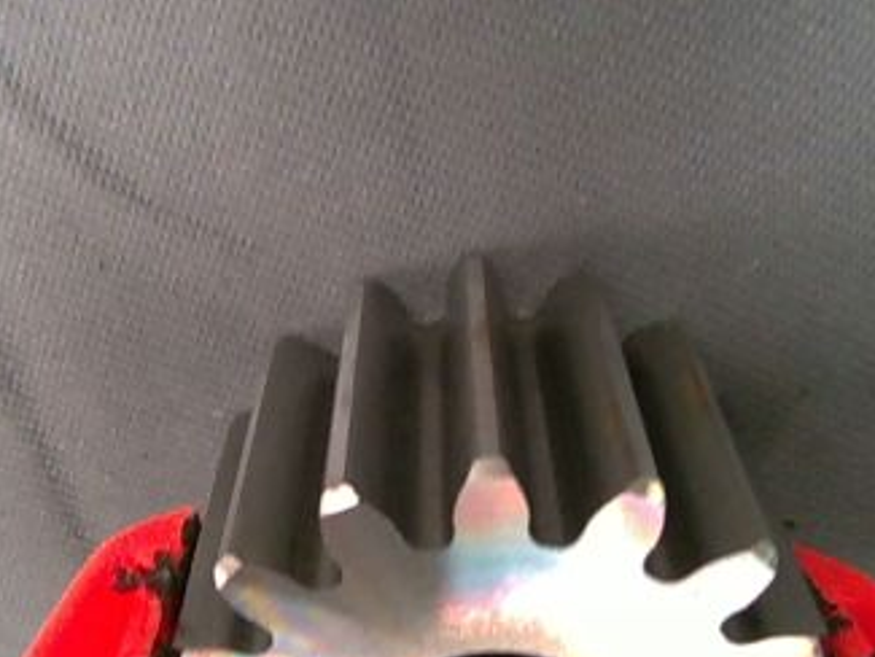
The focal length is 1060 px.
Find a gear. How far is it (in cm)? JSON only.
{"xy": [515, 623], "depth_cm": 7.2}
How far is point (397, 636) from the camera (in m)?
0.073
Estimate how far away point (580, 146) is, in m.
0.090
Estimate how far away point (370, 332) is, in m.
0.090
